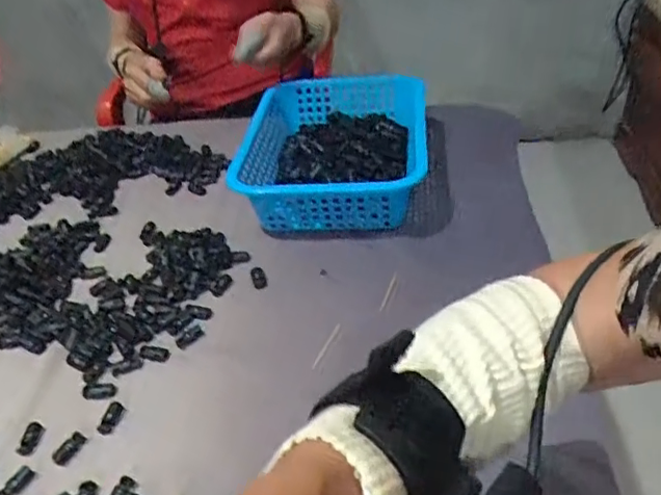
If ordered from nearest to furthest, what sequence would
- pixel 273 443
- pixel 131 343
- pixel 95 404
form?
1. pixel 273 443
2. pixel 95 404
3. pixel 131 343

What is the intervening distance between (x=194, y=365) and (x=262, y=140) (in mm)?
340

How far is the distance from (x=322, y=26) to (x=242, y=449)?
761mm

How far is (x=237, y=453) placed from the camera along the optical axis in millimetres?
465

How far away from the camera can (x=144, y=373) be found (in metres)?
0.55

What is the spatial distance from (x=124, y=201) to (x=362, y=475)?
665 millimetres

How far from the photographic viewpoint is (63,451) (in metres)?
0.49

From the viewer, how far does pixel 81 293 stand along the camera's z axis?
649 millimetres

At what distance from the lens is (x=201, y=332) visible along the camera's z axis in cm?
58.1

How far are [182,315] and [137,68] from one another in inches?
21.74

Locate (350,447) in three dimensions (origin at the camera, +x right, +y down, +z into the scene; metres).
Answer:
(0.007, 0.065, 0.195)

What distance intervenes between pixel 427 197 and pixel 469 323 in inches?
15.44

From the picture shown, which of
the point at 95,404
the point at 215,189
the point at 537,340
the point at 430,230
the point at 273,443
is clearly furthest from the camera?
the point at 215,189

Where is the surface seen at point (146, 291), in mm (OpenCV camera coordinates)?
(-195, 47, 633)

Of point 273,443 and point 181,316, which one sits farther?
point 181,316

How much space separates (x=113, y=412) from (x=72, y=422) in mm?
36

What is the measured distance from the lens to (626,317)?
0.24 metres

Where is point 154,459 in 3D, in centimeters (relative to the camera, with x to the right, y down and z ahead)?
(-13.7, 16.5, 46.5)

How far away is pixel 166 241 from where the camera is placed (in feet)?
2.27

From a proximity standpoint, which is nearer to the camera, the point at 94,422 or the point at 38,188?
the point at 94,422

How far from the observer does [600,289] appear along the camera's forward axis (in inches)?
10.50

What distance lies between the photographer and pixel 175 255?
2.186ft

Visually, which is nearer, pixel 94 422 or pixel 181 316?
pixel 94 422
